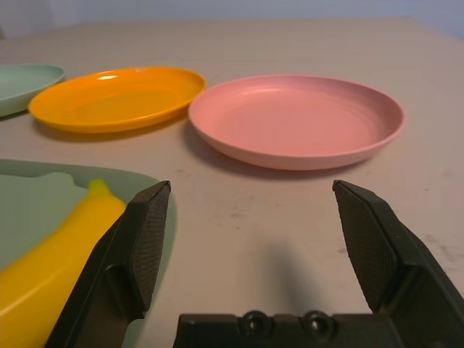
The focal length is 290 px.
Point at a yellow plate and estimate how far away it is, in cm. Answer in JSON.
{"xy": [131, 98], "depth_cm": 35.3}
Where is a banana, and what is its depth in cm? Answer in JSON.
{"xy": [38, 283], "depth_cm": 11.8}
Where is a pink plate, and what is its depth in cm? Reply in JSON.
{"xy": [293, 122], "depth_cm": 28.3}
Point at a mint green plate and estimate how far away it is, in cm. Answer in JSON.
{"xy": [23, 81], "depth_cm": 40.6}
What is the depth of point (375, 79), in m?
0.382
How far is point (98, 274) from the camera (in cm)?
7.5
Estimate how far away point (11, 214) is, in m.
0.189
